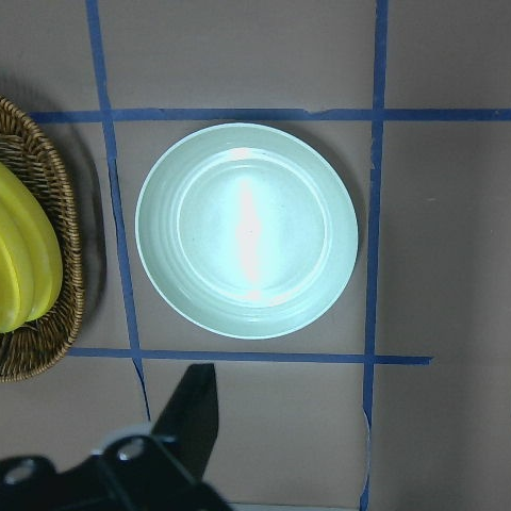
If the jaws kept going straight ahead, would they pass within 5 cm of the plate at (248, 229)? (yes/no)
no

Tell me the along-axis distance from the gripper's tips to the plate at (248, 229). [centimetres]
30.0 cm

